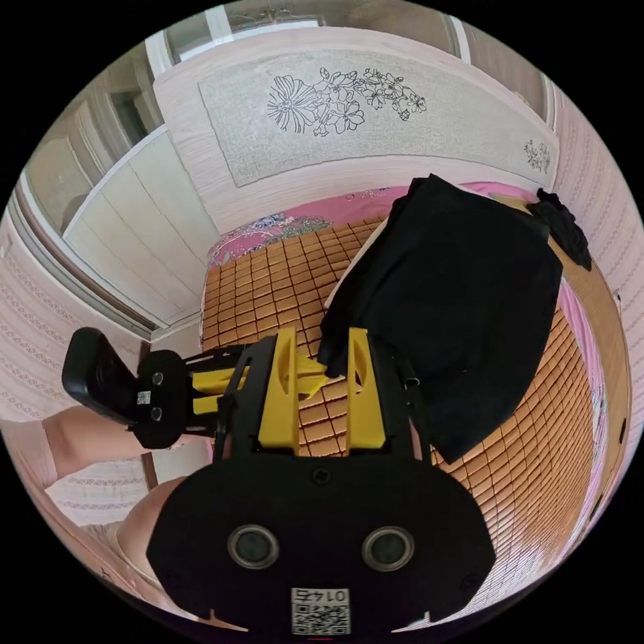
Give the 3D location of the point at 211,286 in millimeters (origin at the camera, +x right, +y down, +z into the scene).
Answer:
(-296, -111, 438)

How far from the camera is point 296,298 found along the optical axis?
0.383m

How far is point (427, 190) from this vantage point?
0.240 meters

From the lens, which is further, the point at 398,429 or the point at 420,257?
the point at 420,257

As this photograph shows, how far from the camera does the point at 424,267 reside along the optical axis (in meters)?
0.219

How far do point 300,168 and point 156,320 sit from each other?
51.39 inches

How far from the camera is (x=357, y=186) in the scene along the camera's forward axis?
0.506m

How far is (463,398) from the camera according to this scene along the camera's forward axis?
18.6cm

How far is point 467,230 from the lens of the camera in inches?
8.18

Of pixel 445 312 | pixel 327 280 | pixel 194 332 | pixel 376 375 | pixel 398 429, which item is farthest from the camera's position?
pixel 194 332

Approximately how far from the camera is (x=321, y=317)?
0.355 metres

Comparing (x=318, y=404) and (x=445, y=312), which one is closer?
(x=445, y=312)

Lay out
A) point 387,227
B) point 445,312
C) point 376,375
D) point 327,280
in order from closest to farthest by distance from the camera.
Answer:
point 376,375, point 445,312, point 387,227, point 327,280

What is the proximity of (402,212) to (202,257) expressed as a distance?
2.859ft

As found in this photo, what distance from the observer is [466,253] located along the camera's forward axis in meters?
0.206

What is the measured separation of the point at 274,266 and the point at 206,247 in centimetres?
54.6

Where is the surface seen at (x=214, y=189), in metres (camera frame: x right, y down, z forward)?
(-0.317, -0.402, 0.400)

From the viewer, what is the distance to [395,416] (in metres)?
0.065

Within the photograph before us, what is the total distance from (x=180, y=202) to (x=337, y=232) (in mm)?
617

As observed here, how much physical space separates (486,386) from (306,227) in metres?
0.528

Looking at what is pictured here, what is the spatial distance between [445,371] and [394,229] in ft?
0.693

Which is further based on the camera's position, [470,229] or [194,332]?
[194,332]

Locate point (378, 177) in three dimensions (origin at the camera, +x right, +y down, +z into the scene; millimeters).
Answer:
(178, -495, 484)
